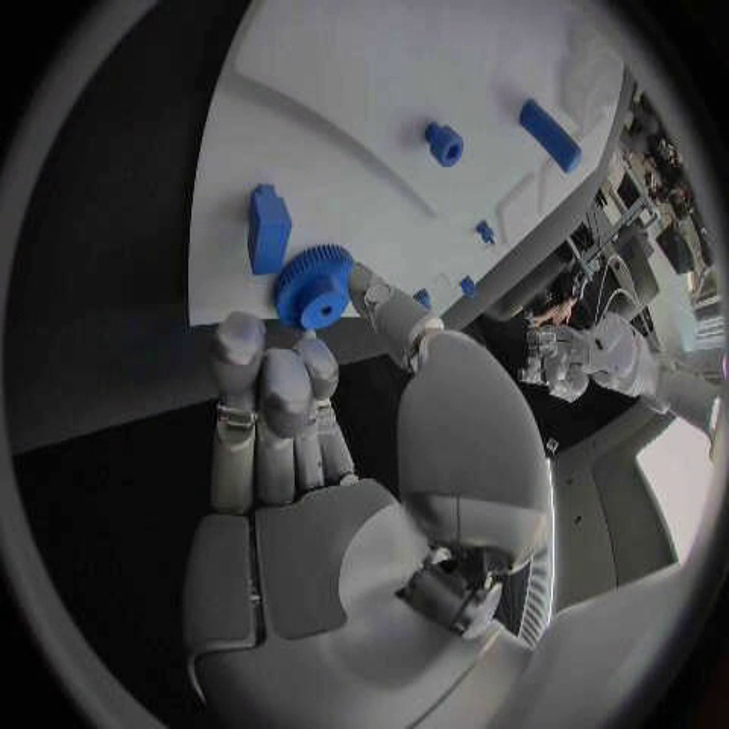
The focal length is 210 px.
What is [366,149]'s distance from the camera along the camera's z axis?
7.4cm

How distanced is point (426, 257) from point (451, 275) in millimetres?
89

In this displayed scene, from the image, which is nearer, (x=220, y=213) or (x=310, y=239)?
(x=220, y=213)

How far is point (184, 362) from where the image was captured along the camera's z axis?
0.468 ft

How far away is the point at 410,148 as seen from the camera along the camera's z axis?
0.080m

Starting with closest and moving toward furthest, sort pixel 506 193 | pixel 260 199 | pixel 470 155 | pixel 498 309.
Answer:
1. pixel 260 199
2. pixel 470 155
3. pixel 506 193
4. pixel 498 309

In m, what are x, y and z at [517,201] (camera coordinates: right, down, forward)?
(0.158, -0.129, 0.142)

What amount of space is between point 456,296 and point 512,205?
197 millimetres

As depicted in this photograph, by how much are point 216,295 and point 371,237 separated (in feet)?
0.345

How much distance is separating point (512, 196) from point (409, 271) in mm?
125

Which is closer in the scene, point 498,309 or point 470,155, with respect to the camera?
point 470,155

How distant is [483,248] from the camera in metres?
0.220

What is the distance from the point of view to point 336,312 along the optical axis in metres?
0.149

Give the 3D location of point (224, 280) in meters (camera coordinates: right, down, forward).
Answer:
(-0.078, -0.039, 0.100)

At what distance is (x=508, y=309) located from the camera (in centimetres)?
126.1

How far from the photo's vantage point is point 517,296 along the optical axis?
1197 millimetres

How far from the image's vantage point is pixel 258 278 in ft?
0.375

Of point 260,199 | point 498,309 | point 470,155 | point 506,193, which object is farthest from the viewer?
point 498,309

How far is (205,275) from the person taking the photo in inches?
3.54

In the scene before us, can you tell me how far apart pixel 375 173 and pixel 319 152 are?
0.106 ft

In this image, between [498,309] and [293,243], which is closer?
[293,243]

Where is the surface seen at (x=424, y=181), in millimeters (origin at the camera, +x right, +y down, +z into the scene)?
(40, -89, 103)

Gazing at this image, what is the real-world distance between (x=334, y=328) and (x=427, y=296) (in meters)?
0.116
